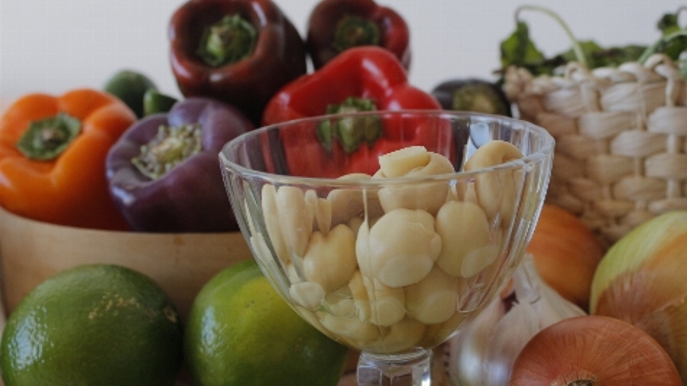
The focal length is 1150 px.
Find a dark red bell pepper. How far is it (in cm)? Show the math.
Pixel: (352, 96)
Endpoints: (263, 125), (434, 99)
Size in pixels = sqrt((434 - 263)**2 + (125 - 99)**2) = 173 px
Real size ~ 8.8 cm
Distance from the camera = focal length * real size / size in pixels = 1150 * 8.8 / 173 = 58.5 cm
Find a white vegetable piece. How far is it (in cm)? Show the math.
Pixel: (398, 247)
Endpoints: (359, 265), (434, 232)
Size in pixels = sqrt((434 - 359)**2 + (265 - 232)**2) = 82 px
Real size ~ 2.9 cm
Distance from the camera = focal length * real size / size in pixels = 1150 * 2.9 / 82 = 40.7 cm
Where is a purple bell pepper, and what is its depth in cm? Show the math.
Pixel: (175, 168)
Endpoints: (136, 230), (219, 101)
Size in pixels = sqrt((219 - 136)**2 + (230 - 101)**2) = 153 px
Real size ~ 7.4 cm
Distance from the camera = focal length * real size / size in pixels = 1150 * 7.4 / 153 = 55.6 cm
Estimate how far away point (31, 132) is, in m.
0.61
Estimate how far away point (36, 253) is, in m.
0.56
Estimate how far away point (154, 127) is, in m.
0.58
